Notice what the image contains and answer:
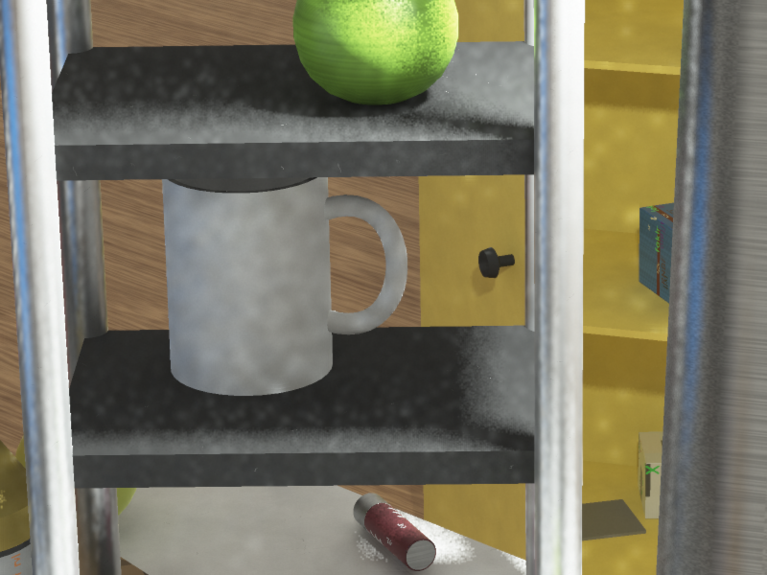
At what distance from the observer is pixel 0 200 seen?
4.151 m

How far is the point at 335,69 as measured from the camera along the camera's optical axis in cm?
129.0

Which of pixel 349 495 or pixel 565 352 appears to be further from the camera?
pixel 349 495

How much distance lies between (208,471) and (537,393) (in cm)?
14.8

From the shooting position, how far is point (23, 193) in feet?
4.161

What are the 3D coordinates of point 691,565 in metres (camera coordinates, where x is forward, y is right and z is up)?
(1.073, 0.109, -0.098)

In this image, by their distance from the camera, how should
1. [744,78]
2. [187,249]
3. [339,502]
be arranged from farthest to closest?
[339,502]
[187,249]
[744,78]

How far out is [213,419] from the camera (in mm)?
1356

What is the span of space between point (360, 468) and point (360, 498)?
0.297m

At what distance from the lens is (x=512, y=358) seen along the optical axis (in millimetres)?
1418

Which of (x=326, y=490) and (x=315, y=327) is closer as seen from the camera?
(x=315, y=327)

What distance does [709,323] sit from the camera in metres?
1.057

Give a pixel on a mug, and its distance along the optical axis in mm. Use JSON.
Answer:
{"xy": [263, 281], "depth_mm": 1363}

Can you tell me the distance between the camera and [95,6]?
5.117m

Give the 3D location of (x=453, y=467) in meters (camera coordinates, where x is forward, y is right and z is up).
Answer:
(1.319, 0.030, -0.078)

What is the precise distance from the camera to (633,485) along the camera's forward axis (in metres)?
3.196

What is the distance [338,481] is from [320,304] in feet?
0.332

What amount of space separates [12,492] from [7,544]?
0.024m
